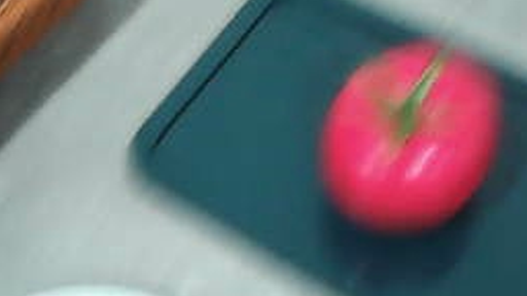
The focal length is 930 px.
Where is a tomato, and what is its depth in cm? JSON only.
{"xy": [412, 124], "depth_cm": 40.4}
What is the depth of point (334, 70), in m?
0.502
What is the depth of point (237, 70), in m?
0.510
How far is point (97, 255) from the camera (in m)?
0.472
